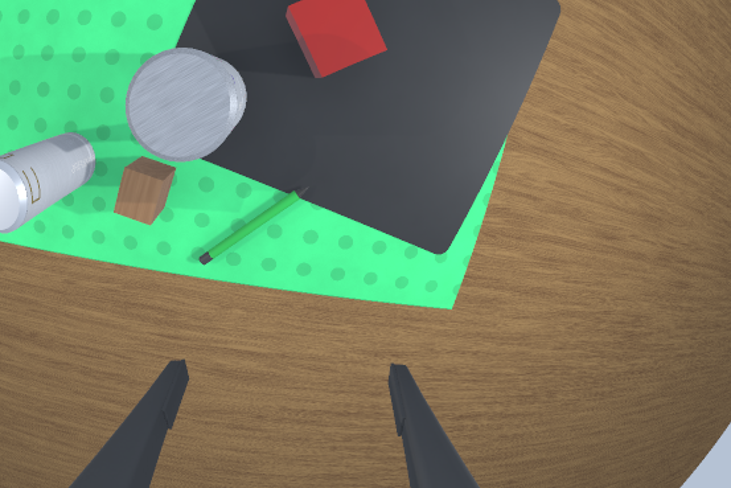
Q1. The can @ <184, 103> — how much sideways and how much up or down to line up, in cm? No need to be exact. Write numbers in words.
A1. seven centimetres left, then seven centimetres up

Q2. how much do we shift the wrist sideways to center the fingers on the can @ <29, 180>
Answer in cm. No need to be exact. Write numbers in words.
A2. nineteen centimetres left

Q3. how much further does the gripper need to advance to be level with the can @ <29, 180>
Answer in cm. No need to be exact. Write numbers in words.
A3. thirteen centimetres

